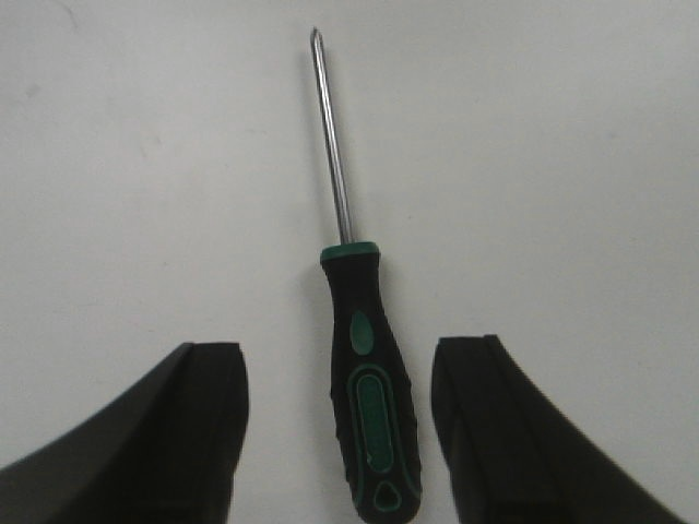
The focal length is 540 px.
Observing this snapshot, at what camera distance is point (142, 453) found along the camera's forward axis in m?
0.075

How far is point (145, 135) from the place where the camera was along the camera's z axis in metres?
0.256

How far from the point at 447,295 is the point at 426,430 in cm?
5.9

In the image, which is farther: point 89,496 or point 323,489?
point 323,489

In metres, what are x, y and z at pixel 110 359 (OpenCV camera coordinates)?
(-0.102, 0.055, 0.242)

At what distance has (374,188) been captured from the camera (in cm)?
25.0

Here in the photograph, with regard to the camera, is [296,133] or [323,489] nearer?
[323,489]

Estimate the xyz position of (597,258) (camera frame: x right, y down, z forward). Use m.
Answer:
(0.115, 0.009, 0.242)

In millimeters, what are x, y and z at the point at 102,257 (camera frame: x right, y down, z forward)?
(-109, 9, 248)

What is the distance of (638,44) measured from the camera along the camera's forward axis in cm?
25.6

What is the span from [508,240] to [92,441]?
0.205m

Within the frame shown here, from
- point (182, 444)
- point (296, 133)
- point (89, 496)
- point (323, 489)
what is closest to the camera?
point (89, 496)

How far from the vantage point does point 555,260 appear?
24.3cm

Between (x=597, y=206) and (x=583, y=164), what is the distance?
0.81 inches

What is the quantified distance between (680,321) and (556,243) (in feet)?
0.203

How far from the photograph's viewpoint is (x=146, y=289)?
0.246 meters

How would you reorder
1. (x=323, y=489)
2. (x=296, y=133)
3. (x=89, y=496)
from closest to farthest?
(x=89, y=496) → (x=323, y=489) → (x=296, y=133)

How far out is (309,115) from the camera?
25.6 cm

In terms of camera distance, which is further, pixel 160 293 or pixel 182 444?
pixel 160 293

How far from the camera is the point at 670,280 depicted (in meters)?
0.240

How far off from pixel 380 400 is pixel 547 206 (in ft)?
0.386

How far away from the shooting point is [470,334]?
24.0 centimetres
